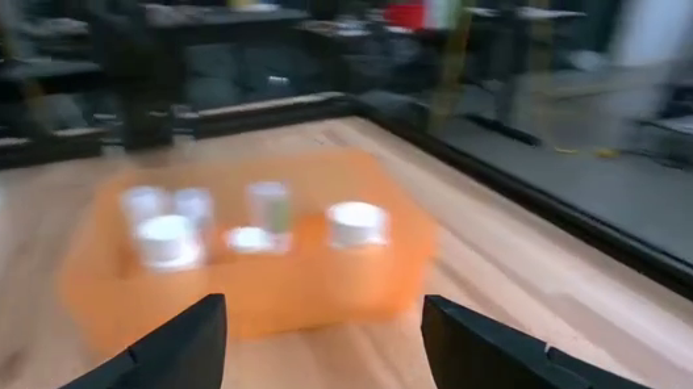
**How much does the wrist need to advance for the fingertips to be even with the white cap seen at [357, 218]? Report lengths in inches. Roughly is fine.**
7 inches.

**Looking at the gripper, is the white cap seen at [357, 218] off to its left or its right?**
Right.

